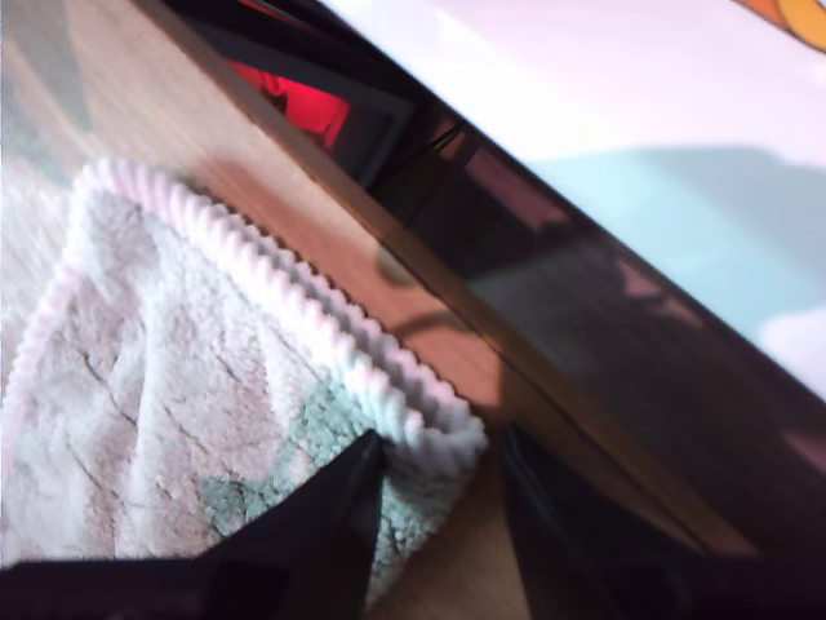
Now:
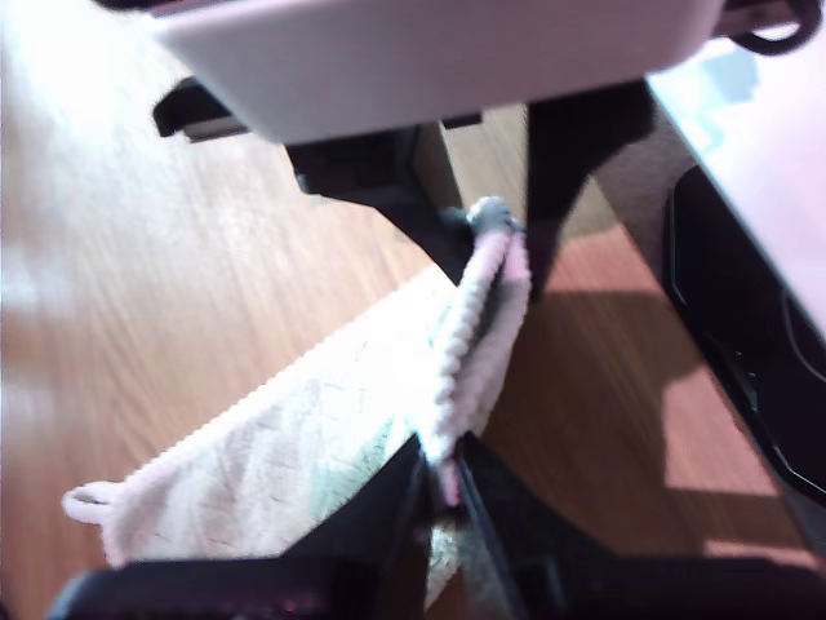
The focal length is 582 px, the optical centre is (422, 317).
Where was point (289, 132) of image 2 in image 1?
moved
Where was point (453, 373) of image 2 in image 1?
moved
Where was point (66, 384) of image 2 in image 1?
out of view
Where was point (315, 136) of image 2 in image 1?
moved
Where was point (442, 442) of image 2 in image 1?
moved
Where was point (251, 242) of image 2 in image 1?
out of view
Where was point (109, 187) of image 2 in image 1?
out of view
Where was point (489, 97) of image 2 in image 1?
moved
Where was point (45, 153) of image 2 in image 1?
out of view
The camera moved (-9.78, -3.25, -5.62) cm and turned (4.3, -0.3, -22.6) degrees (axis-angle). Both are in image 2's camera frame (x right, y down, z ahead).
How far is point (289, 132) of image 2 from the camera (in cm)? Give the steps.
In image 1: it moved, so can't triangulate
Depth by eye: about 7.7 cm
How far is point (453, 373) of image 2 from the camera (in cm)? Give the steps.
In image 1: it moved, so can't triangulate
Depth by eye: about 12.9 cm
